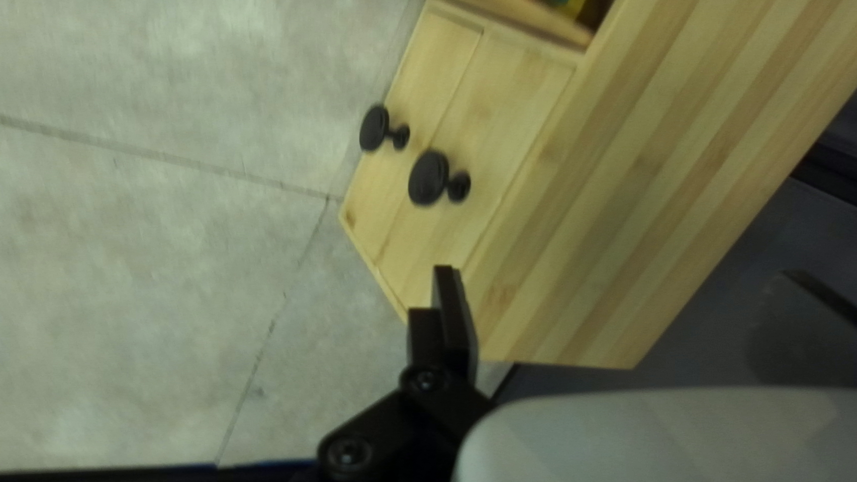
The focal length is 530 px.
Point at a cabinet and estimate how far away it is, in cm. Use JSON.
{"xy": [657, 170], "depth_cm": 27.2}
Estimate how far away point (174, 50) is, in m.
0.308
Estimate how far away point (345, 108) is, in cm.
36.7
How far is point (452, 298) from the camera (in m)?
0.128
